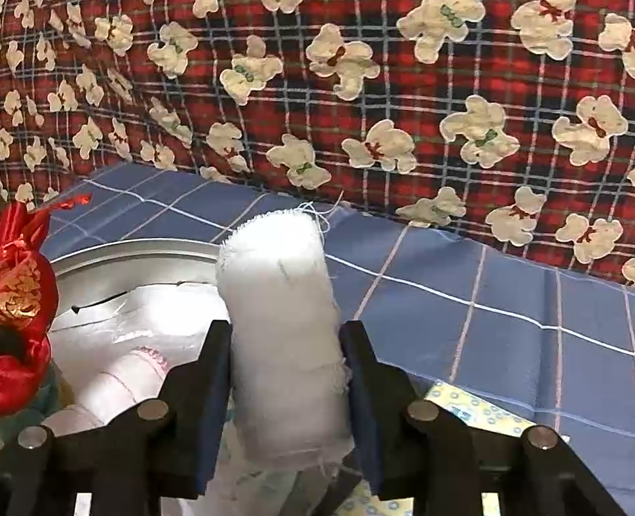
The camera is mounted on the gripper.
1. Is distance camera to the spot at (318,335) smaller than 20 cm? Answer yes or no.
yes
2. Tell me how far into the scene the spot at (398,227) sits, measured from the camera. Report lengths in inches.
approximately 17.0 in
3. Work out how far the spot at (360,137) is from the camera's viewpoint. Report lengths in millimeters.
approximately 393 mm
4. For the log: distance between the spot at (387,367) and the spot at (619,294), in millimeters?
approximately 399 mm
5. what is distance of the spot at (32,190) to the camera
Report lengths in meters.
approximately 0.723 m
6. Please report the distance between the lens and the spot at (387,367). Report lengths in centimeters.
approximately 9.8 cm
